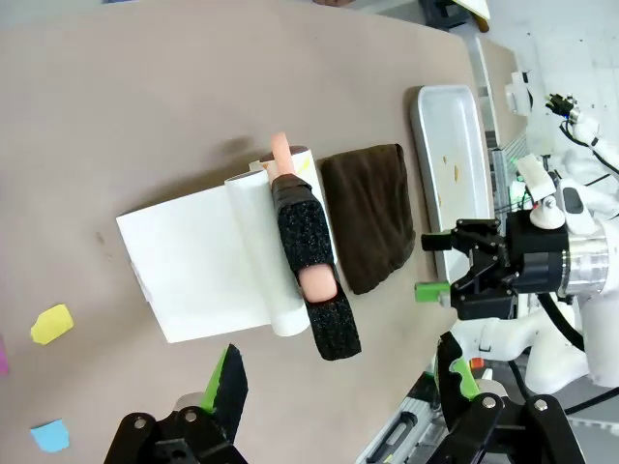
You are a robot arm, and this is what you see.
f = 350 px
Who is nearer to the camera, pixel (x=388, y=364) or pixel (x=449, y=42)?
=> Pixel (x=388, y=364)
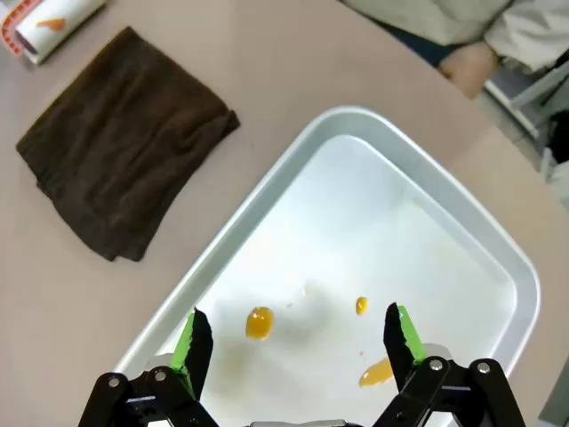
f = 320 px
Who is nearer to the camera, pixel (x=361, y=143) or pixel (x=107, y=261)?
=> Pixel (x=107, y=261)
